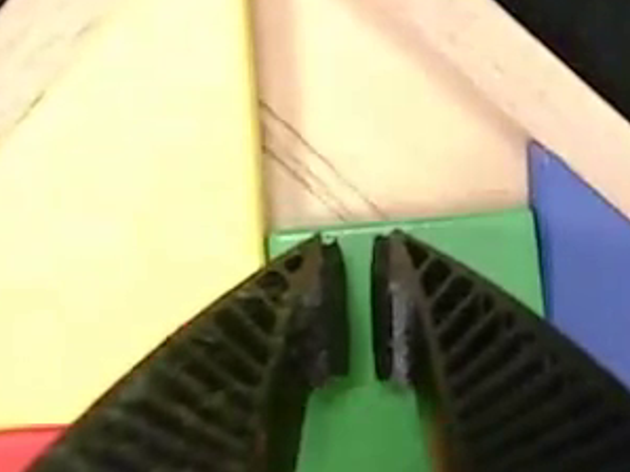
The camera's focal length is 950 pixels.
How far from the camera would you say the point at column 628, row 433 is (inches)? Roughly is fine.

I'd say 4 inches.

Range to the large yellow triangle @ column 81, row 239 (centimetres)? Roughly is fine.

13 centimetres or so.

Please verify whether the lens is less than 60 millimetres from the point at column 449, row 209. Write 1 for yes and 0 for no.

0

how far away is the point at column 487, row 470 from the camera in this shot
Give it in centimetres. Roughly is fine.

Roughly 9 centimetres from the viewpoint.

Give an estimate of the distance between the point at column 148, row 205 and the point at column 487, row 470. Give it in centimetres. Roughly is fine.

About 6 centimetres apart.

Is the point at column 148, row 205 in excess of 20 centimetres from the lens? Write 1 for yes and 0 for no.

0

